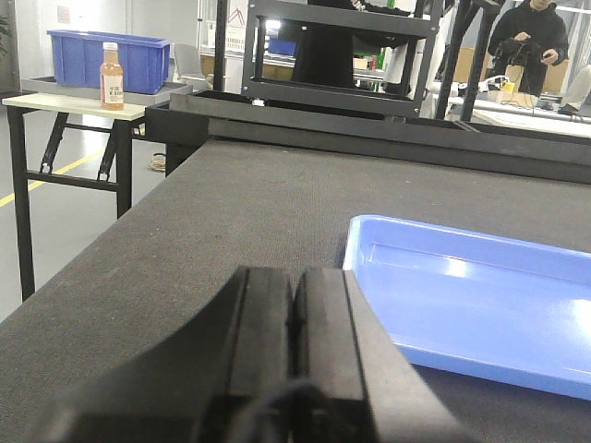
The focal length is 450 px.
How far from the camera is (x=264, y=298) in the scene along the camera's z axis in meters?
0.098

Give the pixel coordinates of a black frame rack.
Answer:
(332,55)

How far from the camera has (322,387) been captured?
0.074 meters

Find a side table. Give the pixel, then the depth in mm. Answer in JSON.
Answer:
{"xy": [74, 101], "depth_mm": 1389}

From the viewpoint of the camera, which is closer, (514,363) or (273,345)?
(273,345)

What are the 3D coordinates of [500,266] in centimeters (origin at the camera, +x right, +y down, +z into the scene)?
(24.6, 7.5, 52.7)

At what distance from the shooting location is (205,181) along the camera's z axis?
2.427ft

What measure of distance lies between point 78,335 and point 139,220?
23.7cm

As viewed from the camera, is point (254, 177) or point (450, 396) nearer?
point (450, 396)

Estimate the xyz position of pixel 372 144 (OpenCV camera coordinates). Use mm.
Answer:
(192, -125, 1001)

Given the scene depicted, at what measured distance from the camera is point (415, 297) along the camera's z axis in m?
0.443

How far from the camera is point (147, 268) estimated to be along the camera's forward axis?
1.467 feet

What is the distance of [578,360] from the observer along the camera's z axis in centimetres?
38.4

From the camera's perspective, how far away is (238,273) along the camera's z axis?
10.8cm

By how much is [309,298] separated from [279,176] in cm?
70.3

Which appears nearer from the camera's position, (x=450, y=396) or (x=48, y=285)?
(x=450, y=396)

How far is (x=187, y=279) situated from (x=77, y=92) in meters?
1.239

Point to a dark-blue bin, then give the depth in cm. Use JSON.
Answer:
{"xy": [78, 63], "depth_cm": 142.6}

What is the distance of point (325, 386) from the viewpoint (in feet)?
0.243

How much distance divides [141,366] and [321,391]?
0.029 m

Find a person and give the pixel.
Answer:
(531, 41)
